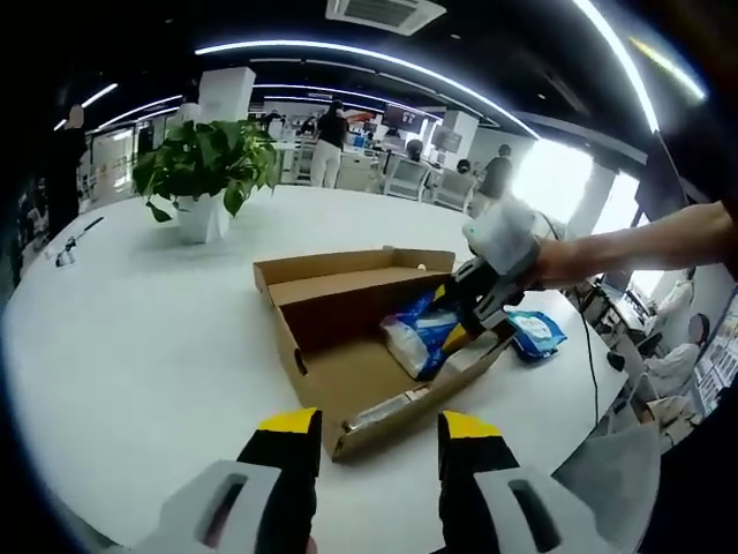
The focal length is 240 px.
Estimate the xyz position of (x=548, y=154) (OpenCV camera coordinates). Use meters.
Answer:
(3.397, -2.905, 3.360)

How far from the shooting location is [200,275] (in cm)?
36.8

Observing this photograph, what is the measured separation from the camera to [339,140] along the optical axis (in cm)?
223.6

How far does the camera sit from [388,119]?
2.551m

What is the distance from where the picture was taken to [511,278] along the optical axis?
0.834 ft

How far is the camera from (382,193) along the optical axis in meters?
2.718

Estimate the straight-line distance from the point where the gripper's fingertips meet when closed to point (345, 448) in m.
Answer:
0.118

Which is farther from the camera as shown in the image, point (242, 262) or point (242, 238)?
point (242, 238)

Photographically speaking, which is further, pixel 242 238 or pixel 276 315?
pixel 242 238

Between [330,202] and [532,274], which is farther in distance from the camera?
[330,202]

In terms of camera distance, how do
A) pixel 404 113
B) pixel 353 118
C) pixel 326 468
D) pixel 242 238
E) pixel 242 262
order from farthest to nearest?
pixel 353 118, pixel 404 113, pixel 242 238, pixel 242 262, pixel 326 468

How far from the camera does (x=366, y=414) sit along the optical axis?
9.08 inches

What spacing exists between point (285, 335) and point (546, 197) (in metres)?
5.157

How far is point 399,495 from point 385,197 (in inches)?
43.38

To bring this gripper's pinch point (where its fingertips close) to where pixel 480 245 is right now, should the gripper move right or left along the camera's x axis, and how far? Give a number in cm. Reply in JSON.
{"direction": "right", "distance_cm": 11.4}

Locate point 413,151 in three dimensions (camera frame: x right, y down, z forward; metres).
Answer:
(0.372, -1.622, 2.325)

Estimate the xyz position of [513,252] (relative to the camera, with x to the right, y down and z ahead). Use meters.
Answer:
(0.146, -0.050, 0.233)

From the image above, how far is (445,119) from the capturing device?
4.414 m

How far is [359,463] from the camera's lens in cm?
21.3

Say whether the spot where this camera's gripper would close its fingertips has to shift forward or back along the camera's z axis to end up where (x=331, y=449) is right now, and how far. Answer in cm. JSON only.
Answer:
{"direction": "forward", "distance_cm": 6.8}

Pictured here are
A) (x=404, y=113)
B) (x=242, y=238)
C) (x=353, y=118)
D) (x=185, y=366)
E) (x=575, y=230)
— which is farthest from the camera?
(x=353, y=118)

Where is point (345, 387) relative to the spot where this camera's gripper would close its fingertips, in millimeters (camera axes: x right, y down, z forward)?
(-40, 58, 157)

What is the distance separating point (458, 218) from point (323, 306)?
1.017 meters

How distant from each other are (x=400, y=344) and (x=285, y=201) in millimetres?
685

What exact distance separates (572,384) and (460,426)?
49.0cm

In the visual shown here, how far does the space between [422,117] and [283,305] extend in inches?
139.70

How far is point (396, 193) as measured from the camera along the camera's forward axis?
2676 millimetres
